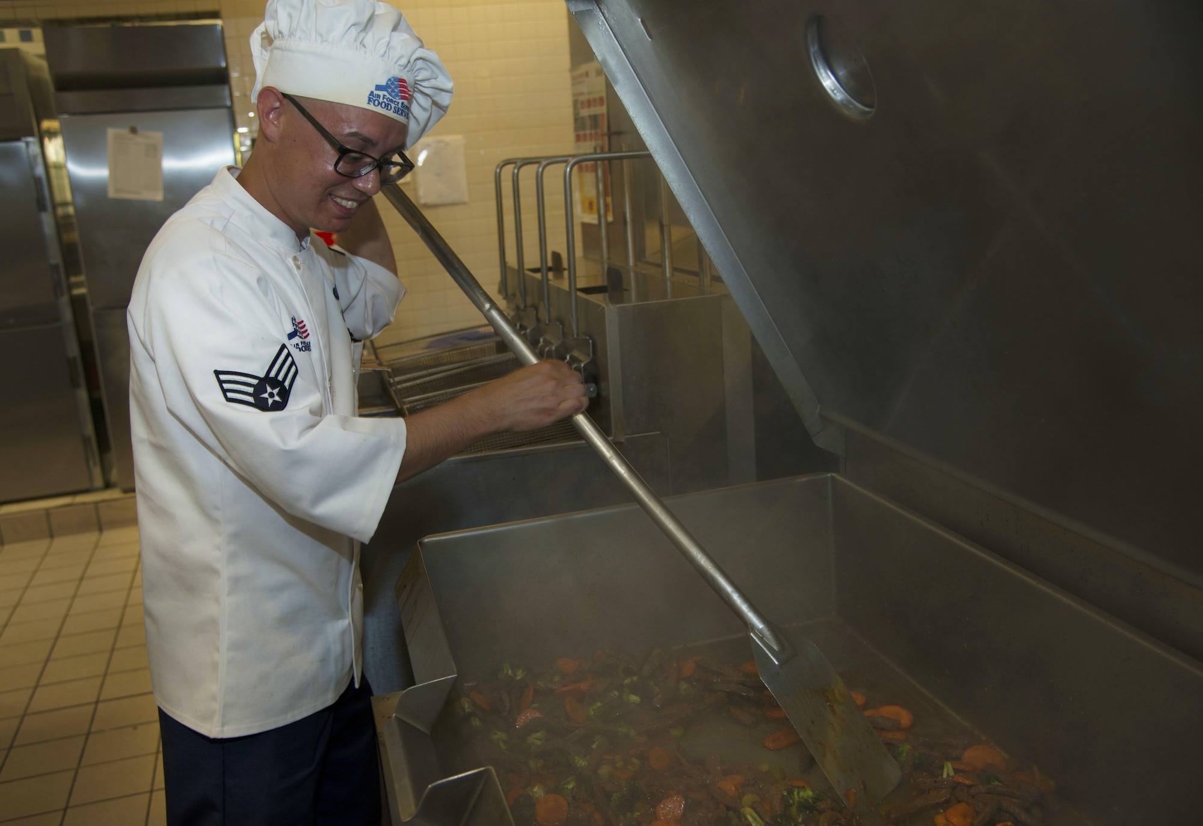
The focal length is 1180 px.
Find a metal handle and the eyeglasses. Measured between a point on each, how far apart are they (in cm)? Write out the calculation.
Metal handle: at (589, 426), depth ≈ 155.1 cm
Eyeglasses: at (358, 158), depth ≈ 144.5 cm
Offset across the image ≈ 43.3 cm
Depth offset = 155.1 − 144.5 = 10.6 cm
Total distance = √(offset across the image² + depth offset²) = √(43.3² + 10.6²) = 44.6 cm
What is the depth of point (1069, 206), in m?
1.053
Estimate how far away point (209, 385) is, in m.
1.321
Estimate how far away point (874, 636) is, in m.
1.775
